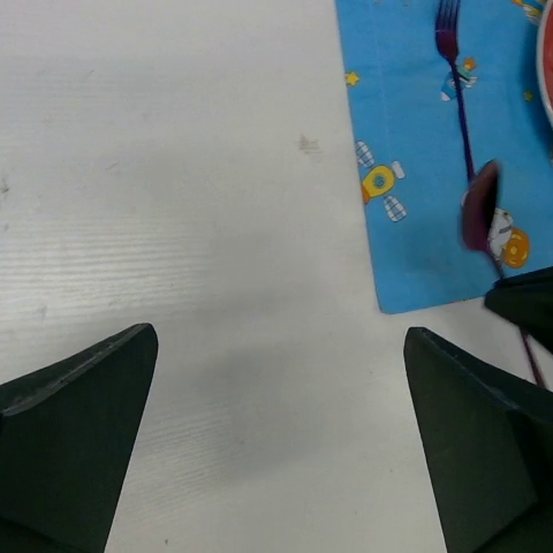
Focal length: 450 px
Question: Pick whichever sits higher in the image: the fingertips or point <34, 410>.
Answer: The fingertips

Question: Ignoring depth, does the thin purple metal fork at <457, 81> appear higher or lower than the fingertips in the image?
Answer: Higher

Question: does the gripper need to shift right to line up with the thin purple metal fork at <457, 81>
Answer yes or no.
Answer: Yes

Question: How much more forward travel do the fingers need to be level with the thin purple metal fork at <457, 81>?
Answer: 288 mm

